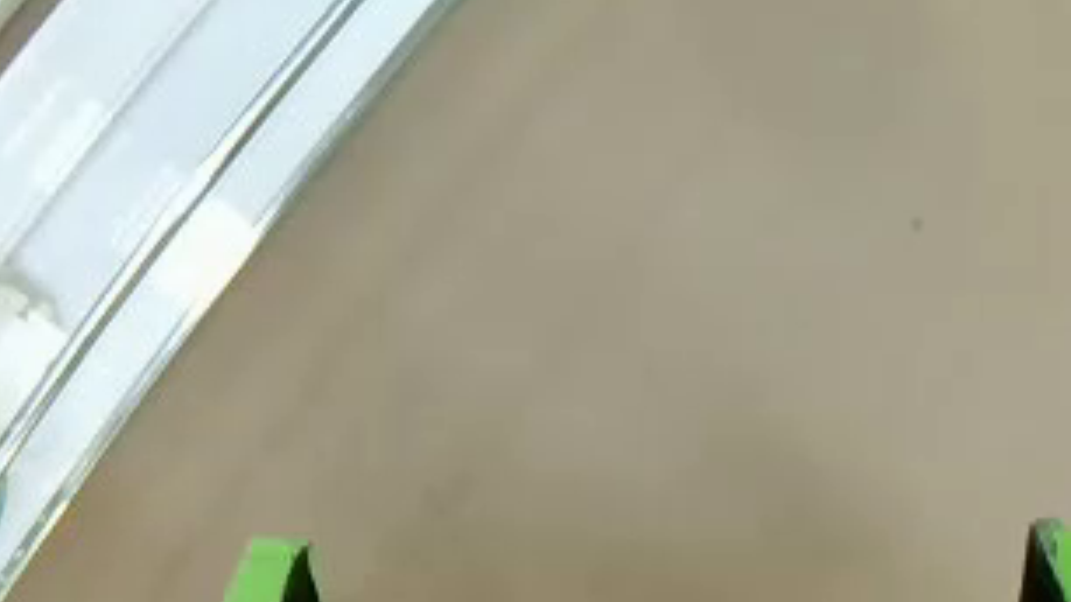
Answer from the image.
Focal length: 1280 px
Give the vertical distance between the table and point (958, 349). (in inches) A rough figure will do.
approx. 0 in
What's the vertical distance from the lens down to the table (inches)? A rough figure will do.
approx. 10 in
